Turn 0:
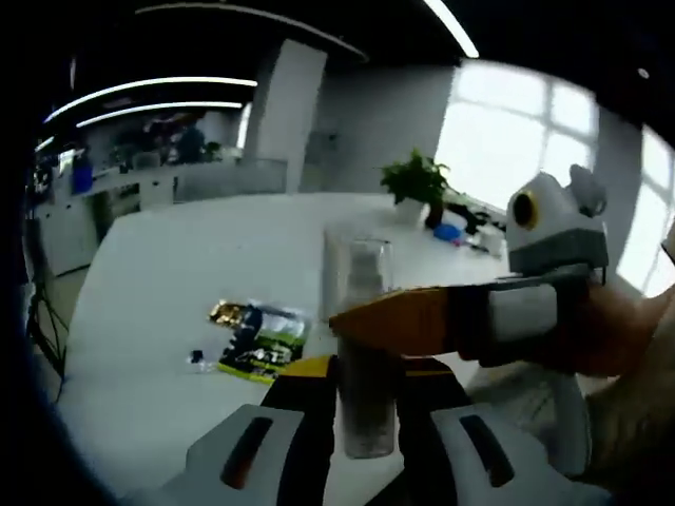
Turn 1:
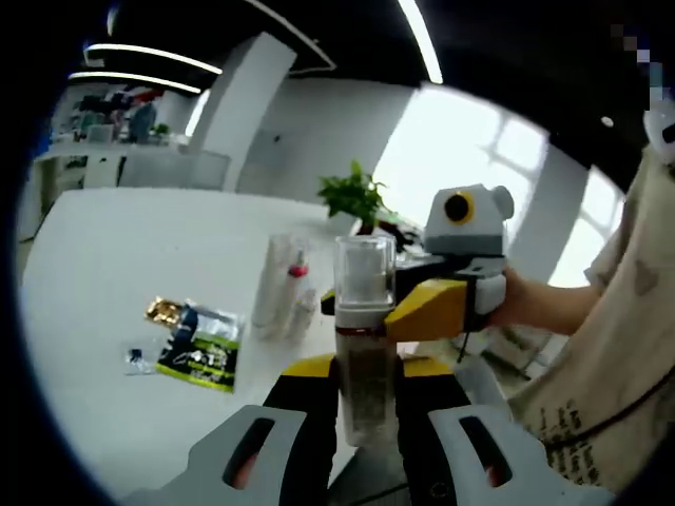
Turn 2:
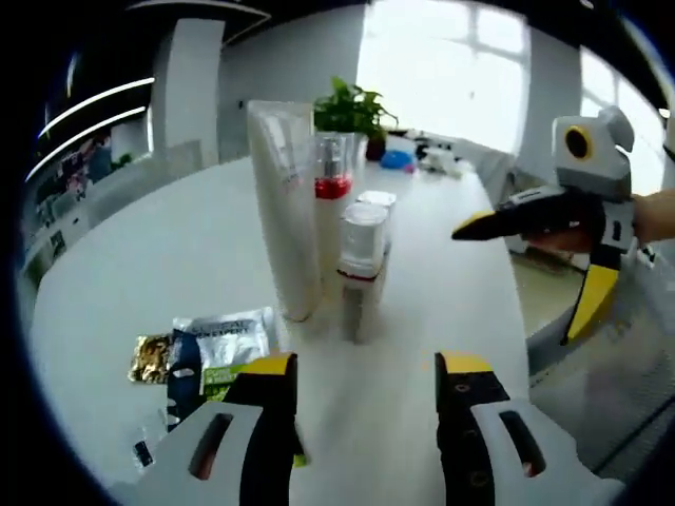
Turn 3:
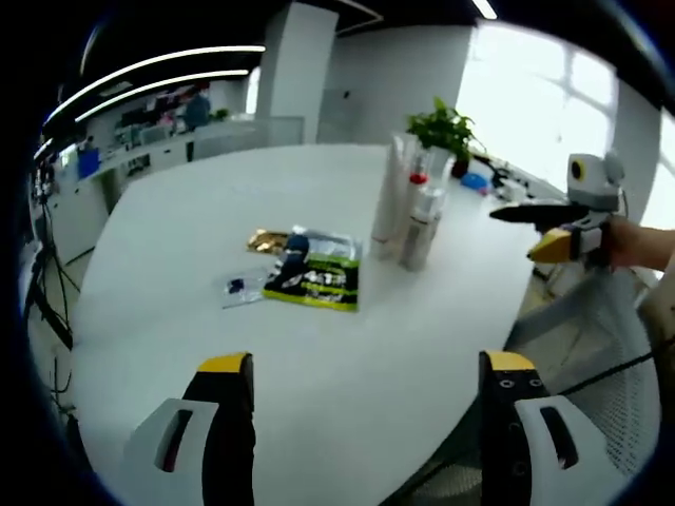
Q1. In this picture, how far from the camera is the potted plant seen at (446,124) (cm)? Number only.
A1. 86.8

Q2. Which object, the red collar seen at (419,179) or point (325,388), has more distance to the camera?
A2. red collar seen at (419,179)

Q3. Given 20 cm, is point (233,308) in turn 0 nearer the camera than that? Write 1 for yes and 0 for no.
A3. 0

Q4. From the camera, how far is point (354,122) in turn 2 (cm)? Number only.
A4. 73.3

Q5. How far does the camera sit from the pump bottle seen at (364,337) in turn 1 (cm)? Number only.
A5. 9.3

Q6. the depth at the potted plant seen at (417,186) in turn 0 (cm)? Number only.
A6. 98.5

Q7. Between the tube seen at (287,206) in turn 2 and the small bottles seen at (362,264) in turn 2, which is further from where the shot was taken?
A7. small bottles

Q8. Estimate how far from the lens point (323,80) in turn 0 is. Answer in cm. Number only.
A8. 284.6

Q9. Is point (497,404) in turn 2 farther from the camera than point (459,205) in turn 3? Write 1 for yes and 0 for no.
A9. 0

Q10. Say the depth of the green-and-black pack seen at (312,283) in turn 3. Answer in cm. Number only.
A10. 27.8

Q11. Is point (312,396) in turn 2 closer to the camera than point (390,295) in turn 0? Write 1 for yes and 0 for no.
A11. 0

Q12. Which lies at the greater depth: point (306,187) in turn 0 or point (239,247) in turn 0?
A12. point (306,187) in turn 0

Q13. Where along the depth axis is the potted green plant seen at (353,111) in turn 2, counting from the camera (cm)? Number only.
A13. 76.6

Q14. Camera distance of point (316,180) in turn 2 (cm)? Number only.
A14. 15.6

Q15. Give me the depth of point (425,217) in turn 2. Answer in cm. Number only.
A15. 44.5

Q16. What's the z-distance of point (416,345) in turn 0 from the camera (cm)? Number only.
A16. 8.1

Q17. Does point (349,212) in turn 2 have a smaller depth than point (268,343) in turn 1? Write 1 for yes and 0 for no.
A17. 1

